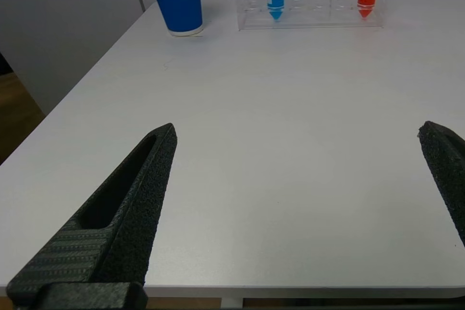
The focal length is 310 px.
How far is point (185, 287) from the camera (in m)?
0.208
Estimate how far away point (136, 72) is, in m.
0.421
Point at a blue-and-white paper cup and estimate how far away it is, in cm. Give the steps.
Location: (172, 0)
Edge pixels: (158, 4), (200, 0)
Span in the image = sqrt((200 - 158)^2 + (4 - 0)^2) = 42 px
True span: about 6.3 cm
Depth = focal length * true span / span in the image = 310 * 6.3 / 42 = 46.5 cm
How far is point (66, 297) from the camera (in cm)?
5.8
